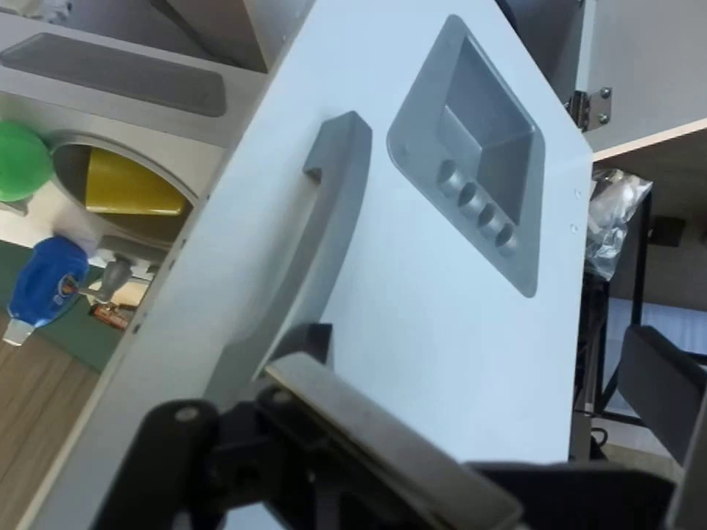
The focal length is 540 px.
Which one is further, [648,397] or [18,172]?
[18,172]

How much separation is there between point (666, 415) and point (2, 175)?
50.1 centimetres

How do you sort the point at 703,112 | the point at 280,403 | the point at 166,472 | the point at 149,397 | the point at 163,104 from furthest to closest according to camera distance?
the point at 163,104
the point at 703,112
the point at 149,397
the point at 280,403
the point at 166,472

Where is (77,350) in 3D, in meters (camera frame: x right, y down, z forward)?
(-1.313, 0.407, 2.639)

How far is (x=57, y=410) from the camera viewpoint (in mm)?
2487

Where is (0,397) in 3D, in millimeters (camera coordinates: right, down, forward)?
(-1440, 541, 2273)

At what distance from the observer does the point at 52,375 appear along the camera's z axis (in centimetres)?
247.1

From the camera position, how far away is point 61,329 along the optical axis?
8.460 ft

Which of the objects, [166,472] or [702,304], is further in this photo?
[702,304]

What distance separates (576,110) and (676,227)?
1.812 metres

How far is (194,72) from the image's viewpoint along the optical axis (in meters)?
0.454

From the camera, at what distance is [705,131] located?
1604 millimetres

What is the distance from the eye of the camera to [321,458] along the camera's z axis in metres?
0.092

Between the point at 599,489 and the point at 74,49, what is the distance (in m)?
0.517

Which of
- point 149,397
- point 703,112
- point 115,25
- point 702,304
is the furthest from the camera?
point 702,304

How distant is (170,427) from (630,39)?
51.6 centimetres

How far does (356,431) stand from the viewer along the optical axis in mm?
91

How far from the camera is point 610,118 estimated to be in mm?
431

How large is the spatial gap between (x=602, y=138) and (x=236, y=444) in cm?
41.4

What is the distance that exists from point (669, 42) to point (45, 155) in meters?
0.531

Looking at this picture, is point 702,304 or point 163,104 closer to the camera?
point 163,104

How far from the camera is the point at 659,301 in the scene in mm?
2395

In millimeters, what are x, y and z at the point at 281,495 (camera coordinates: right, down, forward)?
(-15, 47, 111)
